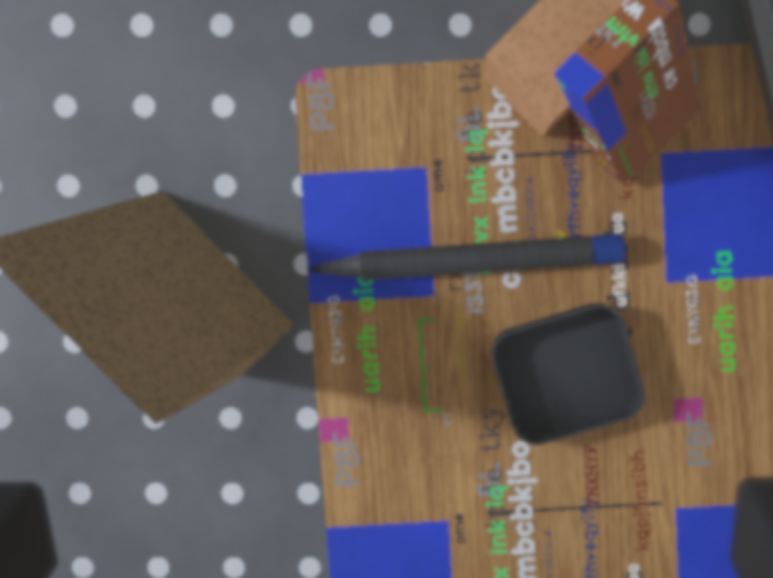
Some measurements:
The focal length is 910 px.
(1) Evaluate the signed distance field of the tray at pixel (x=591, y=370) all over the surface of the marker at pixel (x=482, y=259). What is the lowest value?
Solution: Roughly 1.8 cm
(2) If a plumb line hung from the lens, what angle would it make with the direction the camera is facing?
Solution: Roughly 7°
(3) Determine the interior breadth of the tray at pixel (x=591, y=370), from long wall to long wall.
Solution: Roughly 5.3 cm
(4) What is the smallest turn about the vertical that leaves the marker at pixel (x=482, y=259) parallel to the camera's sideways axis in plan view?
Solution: Roughly 4°
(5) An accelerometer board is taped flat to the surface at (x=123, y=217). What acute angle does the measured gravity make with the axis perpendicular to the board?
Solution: Roughly 73°
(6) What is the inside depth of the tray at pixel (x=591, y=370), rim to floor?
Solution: Roughly 1.3 cm
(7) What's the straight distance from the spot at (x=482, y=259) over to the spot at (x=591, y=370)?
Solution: Roughly 7.6 cm
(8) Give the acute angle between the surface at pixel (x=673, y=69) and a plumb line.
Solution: Roughly 27°
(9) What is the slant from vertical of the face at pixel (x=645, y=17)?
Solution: Roughly 64°
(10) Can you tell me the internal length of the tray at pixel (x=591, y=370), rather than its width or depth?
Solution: Roughly 6.1 cm
